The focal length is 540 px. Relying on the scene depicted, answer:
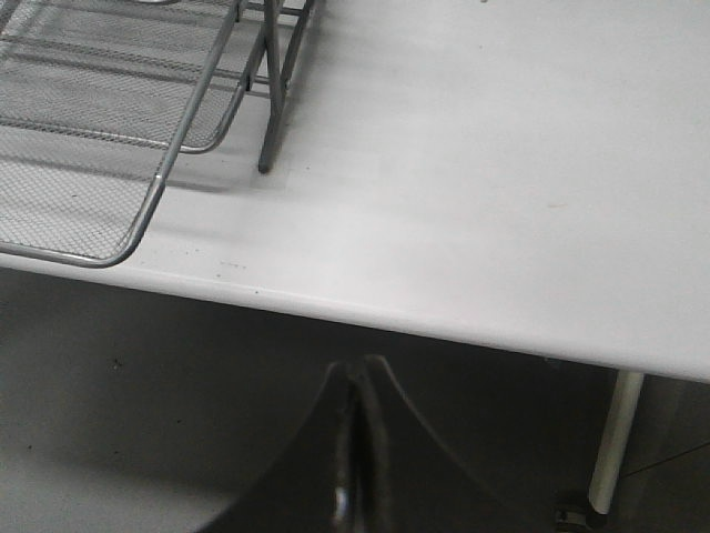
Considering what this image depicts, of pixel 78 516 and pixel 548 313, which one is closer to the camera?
pixel 548 313

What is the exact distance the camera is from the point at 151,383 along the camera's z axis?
1.20 meters

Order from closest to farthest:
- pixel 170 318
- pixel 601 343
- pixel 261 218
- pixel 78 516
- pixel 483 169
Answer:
pixel 601 343 < pixel 261 218 < pixel 483 169 < pixel 78 516 < pixel 170 318

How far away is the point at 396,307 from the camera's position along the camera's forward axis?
1.312 feet

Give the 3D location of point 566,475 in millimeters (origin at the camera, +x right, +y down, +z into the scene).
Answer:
(421, 434, 1079)

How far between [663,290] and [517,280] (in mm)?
110

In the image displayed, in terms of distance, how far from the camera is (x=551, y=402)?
1.16 m

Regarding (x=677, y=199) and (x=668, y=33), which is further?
(x=668, y=33)

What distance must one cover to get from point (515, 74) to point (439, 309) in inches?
10.56

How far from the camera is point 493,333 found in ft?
1.29

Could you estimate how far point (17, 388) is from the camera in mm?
1194

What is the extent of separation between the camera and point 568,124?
19.69 inches

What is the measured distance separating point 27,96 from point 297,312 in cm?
32.3

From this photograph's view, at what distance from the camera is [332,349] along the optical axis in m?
1.18

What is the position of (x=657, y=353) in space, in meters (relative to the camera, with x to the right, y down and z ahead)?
(0.216, 0.070, 0.389)

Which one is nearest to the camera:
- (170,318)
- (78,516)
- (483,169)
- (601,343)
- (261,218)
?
(601,343)

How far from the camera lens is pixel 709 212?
17.96 inches

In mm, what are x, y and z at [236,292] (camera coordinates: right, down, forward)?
(-85, 29, 403)

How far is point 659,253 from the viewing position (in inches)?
17.05

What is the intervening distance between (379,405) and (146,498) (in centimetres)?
116.2

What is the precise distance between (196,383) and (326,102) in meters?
0.87

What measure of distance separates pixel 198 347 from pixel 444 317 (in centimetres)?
94.6
